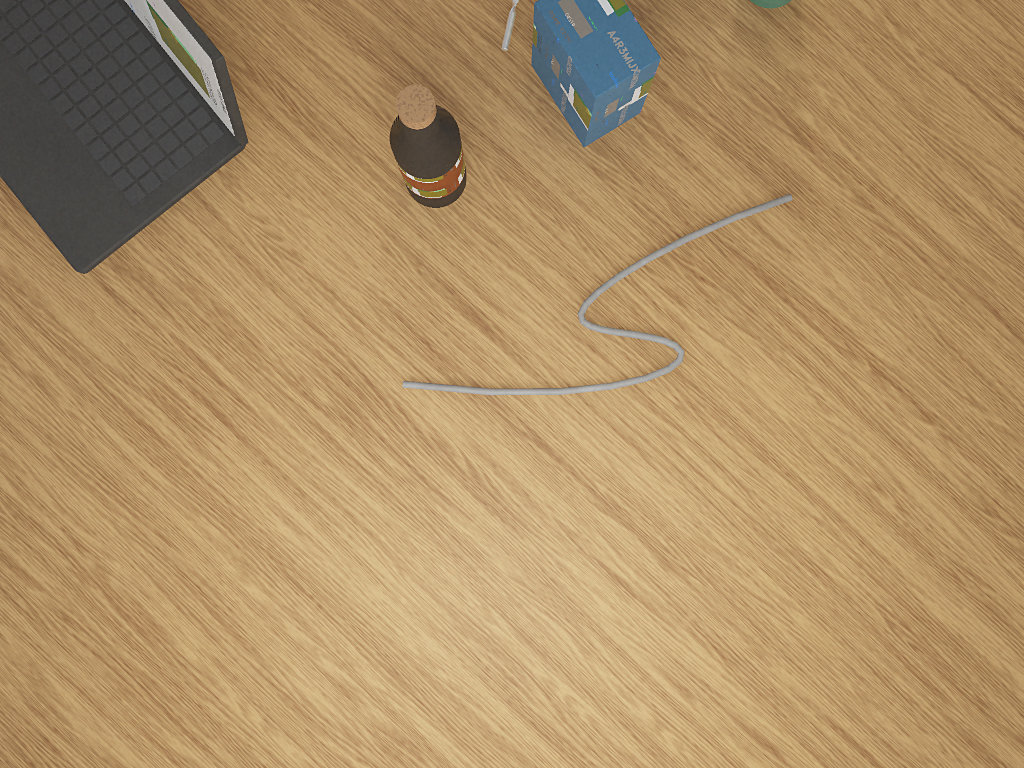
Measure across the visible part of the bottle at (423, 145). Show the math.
Physical span ≈ 5.8 cm
Opposite edges: (392, 151), (460, 140)
Apparent span = √((460 − 392)² + (151 − 140)²) = 69 px
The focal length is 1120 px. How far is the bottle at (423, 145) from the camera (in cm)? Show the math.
Depth = focal length × physical span ÷ apparent span = 1120 × 5.8 ÷ 69 = 94.1 cm
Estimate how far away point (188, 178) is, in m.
1.075
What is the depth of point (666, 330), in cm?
107.8
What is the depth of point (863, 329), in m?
1.078
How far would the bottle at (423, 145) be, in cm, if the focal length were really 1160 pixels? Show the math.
Depth = focal length × physical span ÷ apparent span = 1160 × 5.8 ÷ 69 = 97.5 cm
